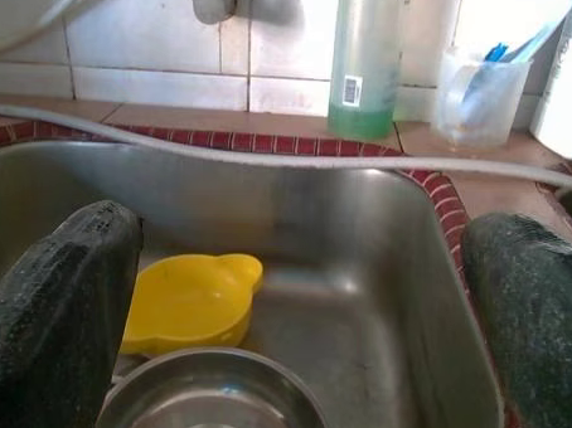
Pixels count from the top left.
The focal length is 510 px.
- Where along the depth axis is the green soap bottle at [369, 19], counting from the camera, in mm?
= 410
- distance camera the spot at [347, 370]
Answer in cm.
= 41.8
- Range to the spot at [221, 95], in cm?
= 51.2
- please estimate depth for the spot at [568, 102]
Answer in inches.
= 17.0
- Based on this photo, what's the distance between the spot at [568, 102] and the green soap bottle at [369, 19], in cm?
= 18.0
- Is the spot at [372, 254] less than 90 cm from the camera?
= yes
